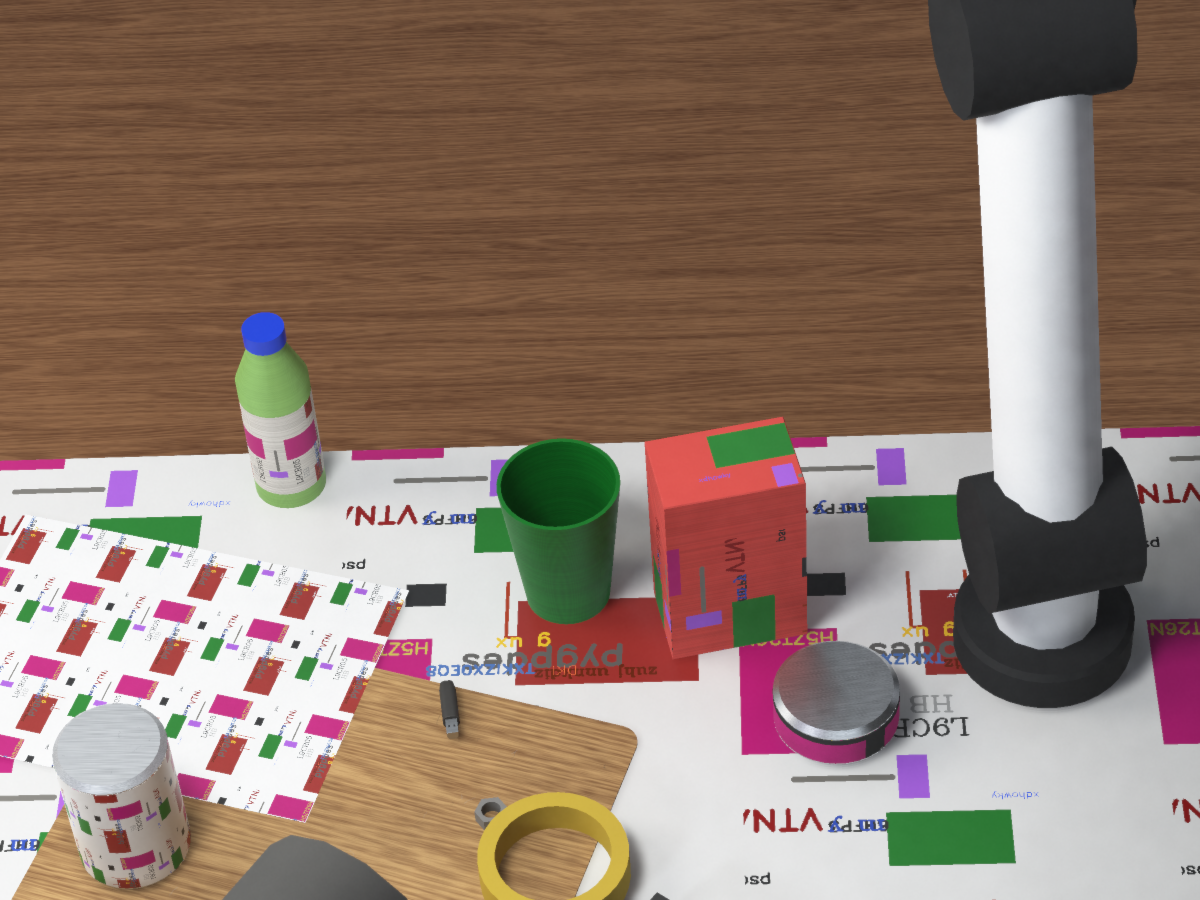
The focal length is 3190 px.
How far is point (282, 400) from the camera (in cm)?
224.5
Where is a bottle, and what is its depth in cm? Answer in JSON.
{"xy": [278, 416], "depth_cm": 225.4}
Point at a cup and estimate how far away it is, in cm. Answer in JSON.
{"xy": [562, 525], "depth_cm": 224.8}
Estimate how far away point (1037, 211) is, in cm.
194.6
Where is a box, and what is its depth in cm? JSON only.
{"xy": [728, 536], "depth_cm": 212.6}
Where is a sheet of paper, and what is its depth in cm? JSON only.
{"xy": [188, 656], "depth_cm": 223.0}
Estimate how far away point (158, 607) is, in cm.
226.2
